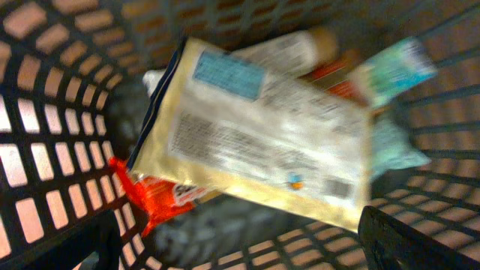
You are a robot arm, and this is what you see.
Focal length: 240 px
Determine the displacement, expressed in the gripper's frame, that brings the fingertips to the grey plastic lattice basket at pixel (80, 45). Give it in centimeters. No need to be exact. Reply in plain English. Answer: Measured from the fingertips in gripper coordinates, the grey plastic lattice basket at pixel (80, 45) lies 13 cm left, 5 cm up and 14 cm forward.
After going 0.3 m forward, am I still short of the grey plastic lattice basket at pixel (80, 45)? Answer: No
